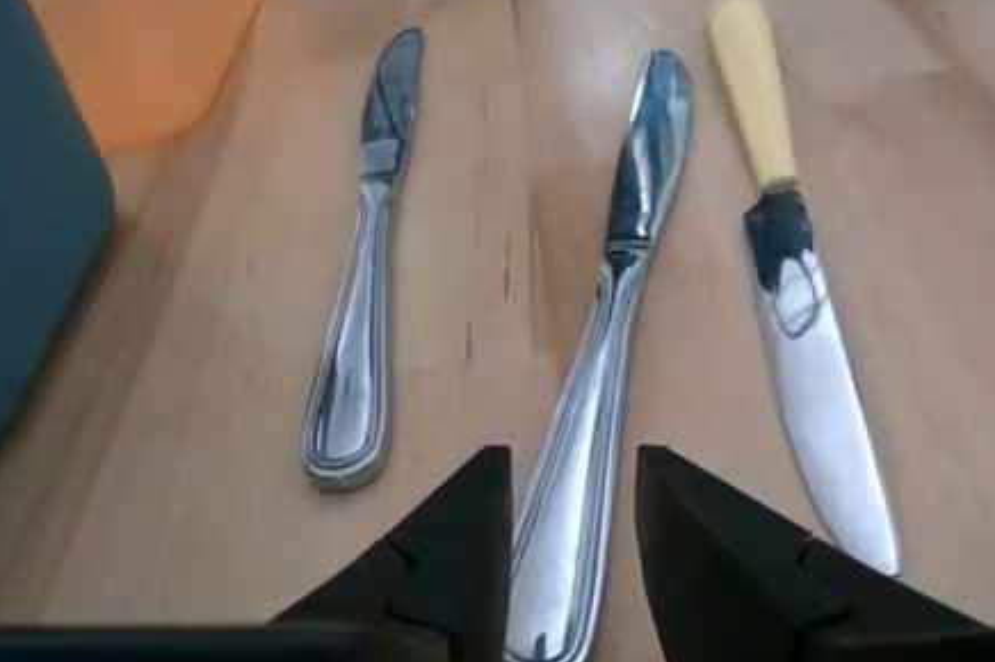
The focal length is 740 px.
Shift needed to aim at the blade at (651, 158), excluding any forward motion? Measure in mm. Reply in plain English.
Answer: To face the blade at (651, 158) head-on, the hand should translate 31 millimetres to the right and 36 millimetres up.
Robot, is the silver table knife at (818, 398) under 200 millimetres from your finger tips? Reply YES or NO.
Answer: YES
